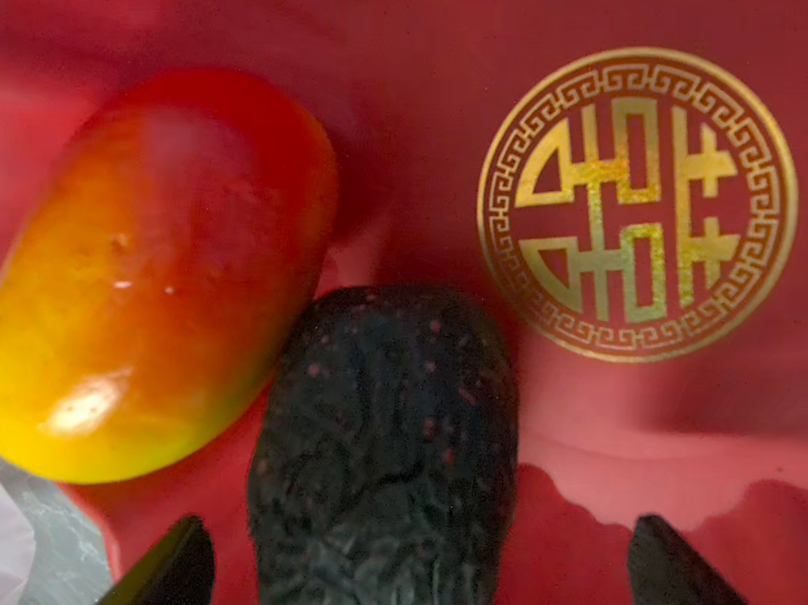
Q: Suppose the glossy yellow-red mango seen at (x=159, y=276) moved straight down the image without any sideways drift. Would it end up in the right half of the frame?
A: no
Q: Suppose the glossy yellow-red mango gets bumped rightward in the photo. Does that move it toward the centre?
A: yes
